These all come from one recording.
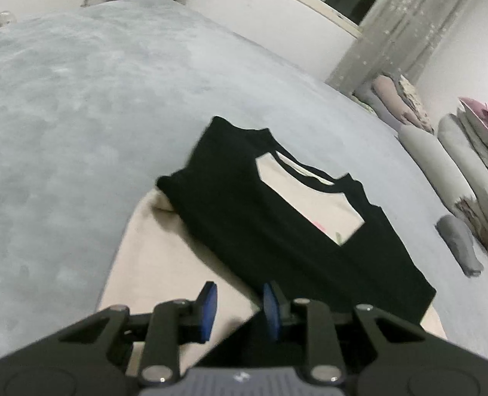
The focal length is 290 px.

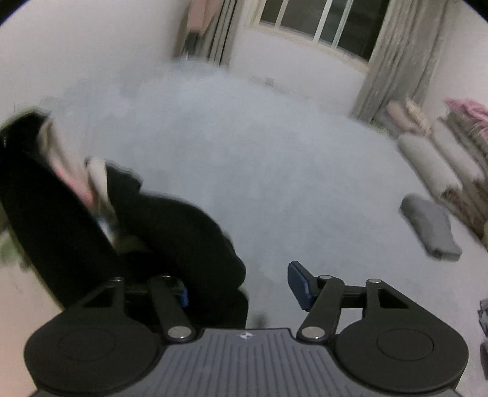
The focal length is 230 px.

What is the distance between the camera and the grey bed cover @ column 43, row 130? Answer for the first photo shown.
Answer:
Approx. 20.0 cm.
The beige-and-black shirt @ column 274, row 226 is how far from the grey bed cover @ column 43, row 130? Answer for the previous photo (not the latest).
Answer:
Approx. 22.0 cm.
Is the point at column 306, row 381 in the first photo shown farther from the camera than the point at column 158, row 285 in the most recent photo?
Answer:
No.
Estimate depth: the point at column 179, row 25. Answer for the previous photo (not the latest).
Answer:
Approx. 77.8 cm.
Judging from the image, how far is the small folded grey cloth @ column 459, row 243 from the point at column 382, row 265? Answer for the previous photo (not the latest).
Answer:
Approx. 42.9 cm.
